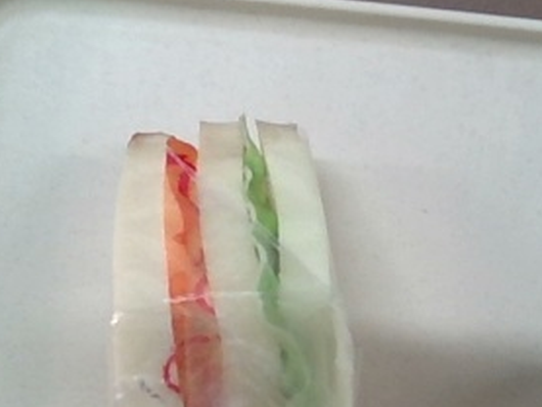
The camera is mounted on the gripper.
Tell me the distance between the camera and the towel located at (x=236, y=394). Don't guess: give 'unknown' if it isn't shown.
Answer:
unknown
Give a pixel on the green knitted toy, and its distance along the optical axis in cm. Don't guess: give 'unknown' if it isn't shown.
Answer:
unknown
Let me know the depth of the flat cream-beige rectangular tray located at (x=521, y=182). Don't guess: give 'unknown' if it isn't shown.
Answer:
24.3 cm
